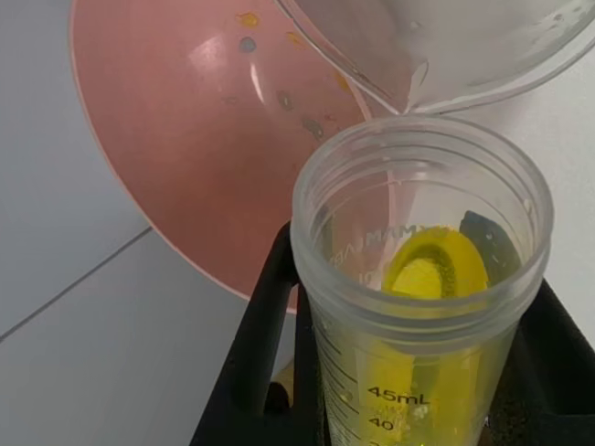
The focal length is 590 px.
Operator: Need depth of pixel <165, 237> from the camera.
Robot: 27.7 cm.
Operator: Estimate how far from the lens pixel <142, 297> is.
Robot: 46.7 cm.
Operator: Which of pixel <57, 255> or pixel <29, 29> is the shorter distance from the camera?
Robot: Pixel <29, 29>.
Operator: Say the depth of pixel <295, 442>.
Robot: 7.3 cm.
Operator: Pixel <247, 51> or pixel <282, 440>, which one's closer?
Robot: Pixel <282, 440>.
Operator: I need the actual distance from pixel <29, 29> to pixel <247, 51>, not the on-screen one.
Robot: 11.2 cm.
